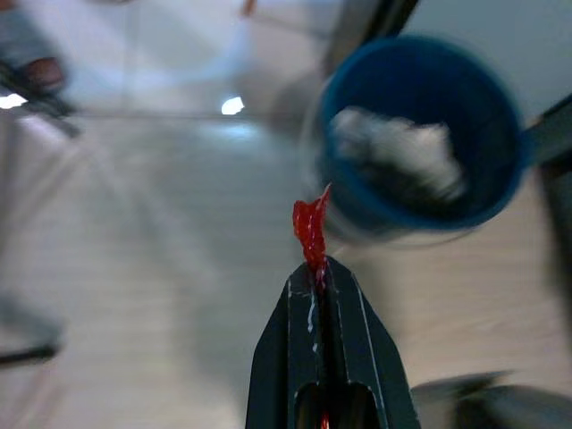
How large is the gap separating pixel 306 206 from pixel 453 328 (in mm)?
675

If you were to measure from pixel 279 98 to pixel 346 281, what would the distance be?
75.3 cm

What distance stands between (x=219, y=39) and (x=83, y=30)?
29.3cm

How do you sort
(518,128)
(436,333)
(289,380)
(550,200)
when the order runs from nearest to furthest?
(289,380) < (518,128) < (436,333) < (550,200)

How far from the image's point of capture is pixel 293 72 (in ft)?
2.65

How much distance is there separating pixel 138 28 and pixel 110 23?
0.06m

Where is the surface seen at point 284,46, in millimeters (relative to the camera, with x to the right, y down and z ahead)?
(-11, -380, 824)

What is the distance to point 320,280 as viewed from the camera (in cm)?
9.1

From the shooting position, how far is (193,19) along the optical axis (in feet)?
2.69

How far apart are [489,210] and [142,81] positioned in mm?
700

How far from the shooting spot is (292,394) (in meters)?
0.06

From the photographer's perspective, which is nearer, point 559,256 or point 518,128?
point 518,128

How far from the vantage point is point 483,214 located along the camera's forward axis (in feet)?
1.50

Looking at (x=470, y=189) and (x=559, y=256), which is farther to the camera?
(x=559, y=256)

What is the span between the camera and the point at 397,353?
0.236ft

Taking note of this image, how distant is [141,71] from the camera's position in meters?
0.77

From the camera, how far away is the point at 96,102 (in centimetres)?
73.9

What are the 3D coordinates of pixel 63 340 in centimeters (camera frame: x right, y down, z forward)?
(-37.1, 20.8, 59.3)

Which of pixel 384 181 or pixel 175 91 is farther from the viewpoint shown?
pixel 175 91

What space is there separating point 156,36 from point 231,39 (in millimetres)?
165

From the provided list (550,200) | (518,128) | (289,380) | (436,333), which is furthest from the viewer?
(550,200)

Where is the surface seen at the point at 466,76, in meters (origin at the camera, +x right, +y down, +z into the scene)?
(0.261, -0.203, 0.531)

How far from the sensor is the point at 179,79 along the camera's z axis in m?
0.78
